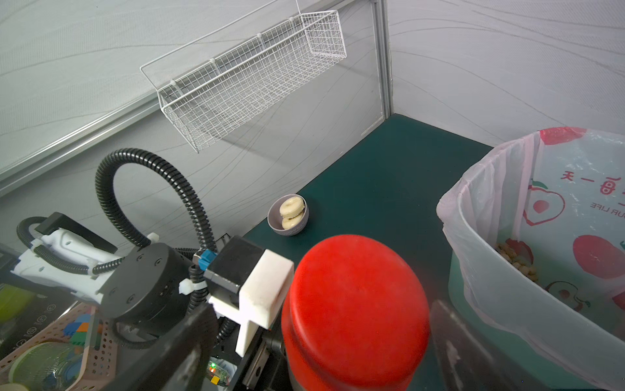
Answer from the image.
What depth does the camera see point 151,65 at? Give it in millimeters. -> The camera is 441 millimeters from point 151,65.
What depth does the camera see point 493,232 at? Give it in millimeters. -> The camera is 335 millimeters from point 493,232.
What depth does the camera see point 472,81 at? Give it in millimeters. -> The camera is 579 millimeters from point 472,81.
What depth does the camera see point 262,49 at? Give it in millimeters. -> The camera is 539 millimeters from point 262,49.
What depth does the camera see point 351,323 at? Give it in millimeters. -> The camera is 88 millimeters from point 351,323.
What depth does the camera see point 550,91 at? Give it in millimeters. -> The camera is 465 millimeters from point 550,91.
